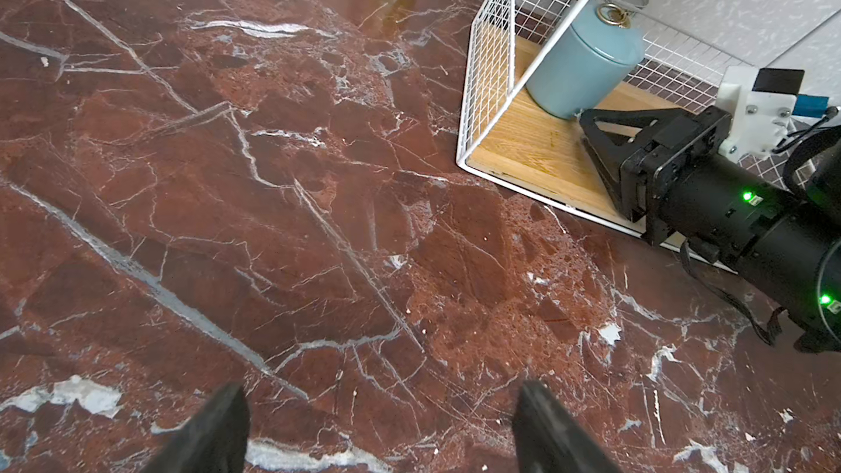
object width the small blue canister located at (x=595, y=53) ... 6.3 cm.
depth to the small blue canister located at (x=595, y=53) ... 32.7 cm.
